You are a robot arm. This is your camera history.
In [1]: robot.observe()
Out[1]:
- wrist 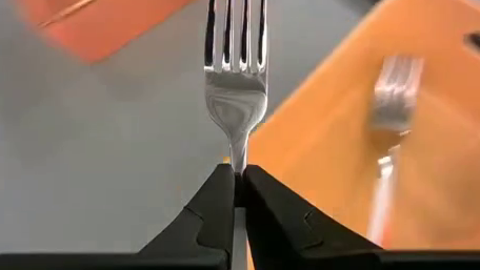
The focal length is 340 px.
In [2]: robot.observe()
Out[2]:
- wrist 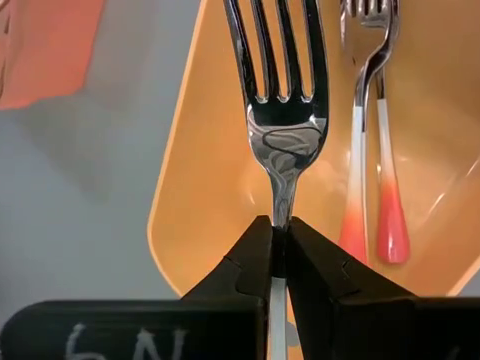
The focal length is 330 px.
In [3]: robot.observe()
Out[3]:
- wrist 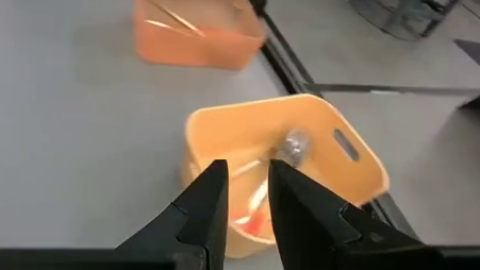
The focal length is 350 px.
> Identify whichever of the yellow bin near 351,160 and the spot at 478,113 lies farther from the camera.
spot at 478,113
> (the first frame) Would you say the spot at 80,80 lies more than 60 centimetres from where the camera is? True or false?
false
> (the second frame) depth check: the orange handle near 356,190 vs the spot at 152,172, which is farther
spot at 152,172
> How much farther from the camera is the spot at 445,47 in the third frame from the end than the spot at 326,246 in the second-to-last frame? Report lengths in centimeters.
14.7
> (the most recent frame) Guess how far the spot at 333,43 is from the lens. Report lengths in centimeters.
266.9
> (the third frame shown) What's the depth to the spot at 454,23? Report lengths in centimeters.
400.7
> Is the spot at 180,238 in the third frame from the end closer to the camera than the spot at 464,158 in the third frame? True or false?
true
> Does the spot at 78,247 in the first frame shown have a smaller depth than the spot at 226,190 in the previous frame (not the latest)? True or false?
false
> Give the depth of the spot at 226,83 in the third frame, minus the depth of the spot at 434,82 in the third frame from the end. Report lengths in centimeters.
26.3
